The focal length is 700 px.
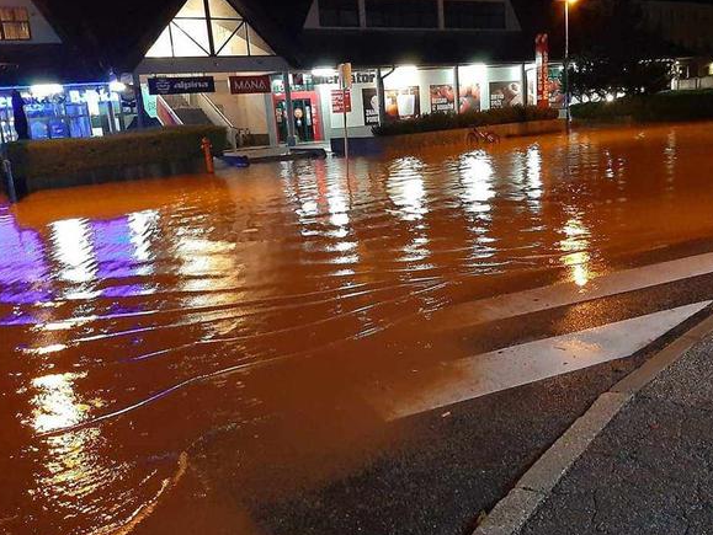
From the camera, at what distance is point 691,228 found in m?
9.51

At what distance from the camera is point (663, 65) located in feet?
122

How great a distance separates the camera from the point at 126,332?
6.73 metres

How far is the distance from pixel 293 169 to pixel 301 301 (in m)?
15.7

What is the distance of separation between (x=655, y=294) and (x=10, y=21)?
3007 centimetres

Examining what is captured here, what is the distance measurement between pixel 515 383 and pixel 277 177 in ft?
51.9

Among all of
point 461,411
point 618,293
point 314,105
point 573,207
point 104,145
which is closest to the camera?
point 461,411

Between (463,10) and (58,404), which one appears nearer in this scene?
(58,404)

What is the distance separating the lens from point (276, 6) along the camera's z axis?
32979 mm

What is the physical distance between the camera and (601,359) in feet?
17.1

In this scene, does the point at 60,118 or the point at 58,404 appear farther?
the point at 60,118

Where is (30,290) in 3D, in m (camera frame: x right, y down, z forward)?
(-3.94, 0.28, 8.56)

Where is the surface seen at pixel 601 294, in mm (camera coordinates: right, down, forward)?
(2427, 268, 6823)

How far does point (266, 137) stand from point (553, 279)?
27710mm

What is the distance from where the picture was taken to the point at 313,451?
14.0 ft

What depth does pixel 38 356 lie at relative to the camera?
247 inches

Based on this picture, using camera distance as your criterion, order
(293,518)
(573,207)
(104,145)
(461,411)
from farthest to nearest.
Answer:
(104,145), (573,207), (461,411), (293,518)

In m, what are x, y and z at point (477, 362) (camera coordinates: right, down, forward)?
(0.94, 0.74, 5.39)

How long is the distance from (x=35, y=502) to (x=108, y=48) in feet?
92.1

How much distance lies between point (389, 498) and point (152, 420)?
195cm

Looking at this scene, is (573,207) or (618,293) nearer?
(618,293)

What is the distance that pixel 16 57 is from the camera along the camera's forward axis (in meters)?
28.5

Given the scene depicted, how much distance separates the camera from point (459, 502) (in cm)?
360
